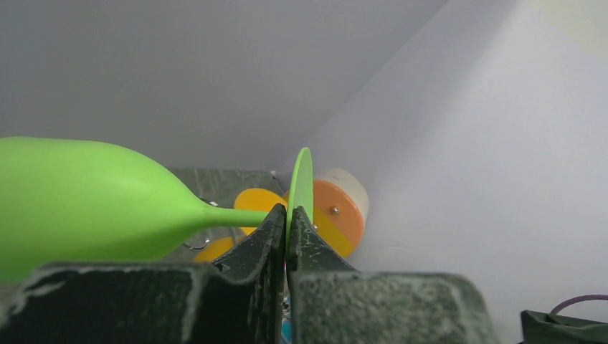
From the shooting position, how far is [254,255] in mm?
86

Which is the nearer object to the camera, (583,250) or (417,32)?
(583,250)

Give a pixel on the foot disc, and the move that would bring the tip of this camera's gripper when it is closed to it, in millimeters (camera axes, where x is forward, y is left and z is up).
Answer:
(302, 183), offset (11, -6, 13)

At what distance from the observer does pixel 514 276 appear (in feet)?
2.574

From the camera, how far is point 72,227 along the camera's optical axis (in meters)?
0.111

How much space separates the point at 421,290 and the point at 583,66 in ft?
3.235

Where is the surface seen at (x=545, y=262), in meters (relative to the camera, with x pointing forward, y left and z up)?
(0.754, -0.599, -0.218)

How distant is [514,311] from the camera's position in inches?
30.86

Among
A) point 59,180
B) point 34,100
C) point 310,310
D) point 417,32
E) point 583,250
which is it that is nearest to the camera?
point 310,310

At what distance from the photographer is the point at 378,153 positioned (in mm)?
965

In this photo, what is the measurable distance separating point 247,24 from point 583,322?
0.646 m

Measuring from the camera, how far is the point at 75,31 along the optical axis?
1.401 feet

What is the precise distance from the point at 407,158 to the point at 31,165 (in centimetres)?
90.8

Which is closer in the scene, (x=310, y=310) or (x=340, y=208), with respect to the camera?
(x=310, y=310)

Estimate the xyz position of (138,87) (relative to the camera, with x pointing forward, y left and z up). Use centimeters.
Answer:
(55.2, 29.6, 15.5)

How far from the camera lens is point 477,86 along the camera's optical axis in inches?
32.74

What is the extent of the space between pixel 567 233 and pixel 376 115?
573 millimetres

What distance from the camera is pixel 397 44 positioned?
908 millimetres
